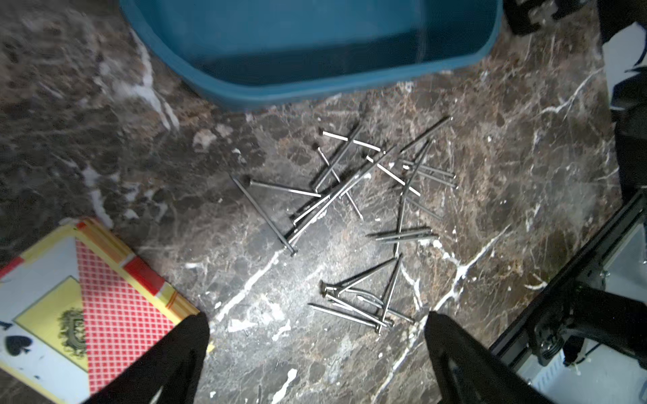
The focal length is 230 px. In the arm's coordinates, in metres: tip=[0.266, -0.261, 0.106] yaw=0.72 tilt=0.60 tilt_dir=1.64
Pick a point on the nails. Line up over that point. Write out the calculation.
Nails: pixel (350, 182)
Spot straight below the gripper: (273, 264)
Error right in the image: about 0.068 m
Error up in the image: about 0.062 m
Image right, in the arm's axes = (cos(yaw), sin(yaw)) = (cos(0.72), sin(0.72)) = (0.752, 0.659)
Image up, in the arm's axes = (-sin(yaw), cos(yaw)) = (-0.659, 0.752)
Move = error right * image right + error up * image up = 0.068 * (0.752, 0.659) + 0.062 * (-0.659, 0.752) = (0.010, 0.091) m
Target = tip + move = (0.266, -0.261) + (0.010, 0.091) = (0.276, -0.170) m
Distance to move = sqrt(0.010^2 + 0.091^2) = 0.092 m
Lined up before moving (within 0.02 m)? 0.092 >= 0.02, so no
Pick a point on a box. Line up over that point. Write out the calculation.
Box: pixel (315, 87)
Spot straight below the gripper: (273, 264)
Error right in the image: about 0.007 m
Error up in the image: about 0.103 m
Image right, in the arm's axes = (cos(yaw), sin(yaw)) = (cos(0.72), sin(0.72)) = (0.752, 0.659)
Image up, in the arm's axes = (-sin(yaw), cos(yaw)) = (-0.659, 0.752)
Move = error right * image right + error up * image up = 0.007 * (0.752, 0.659) + 0.103 * (-0.659, 0.752) = (-0.063, 0.082) m
Target = tip + move = (0.266, -0.261) + (-0.063, 0.082) = (0.203, -0.179) m
Distance to move = sqrt((-0.063)^2 + 0.082^2) = 0.103 m
Lined up before moving (within 0.02 m)? 0.103 >= 0.02, so no
